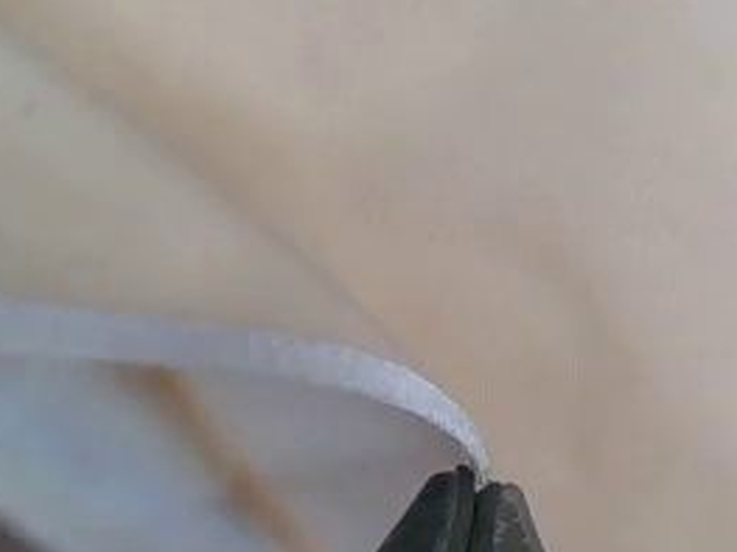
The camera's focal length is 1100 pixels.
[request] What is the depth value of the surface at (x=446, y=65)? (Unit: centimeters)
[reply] It's 20.4 centimeters away.
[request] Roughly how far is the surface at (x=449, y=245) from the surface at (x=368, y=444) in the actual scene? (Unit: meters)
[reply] approx 0.041 meters
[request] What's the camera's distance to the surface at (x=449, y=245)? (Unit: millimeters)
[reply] The surface at (x=449, y=245) sits about 211 millimeters away.
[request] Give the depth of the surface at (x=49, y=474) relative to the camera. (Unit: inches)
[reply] It's 8.1 inches away.
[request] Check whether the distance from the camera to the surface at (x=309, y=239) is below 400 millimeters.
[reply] Yes.
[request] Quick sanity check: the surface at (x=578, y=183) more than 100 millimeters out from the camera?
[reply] Yes.
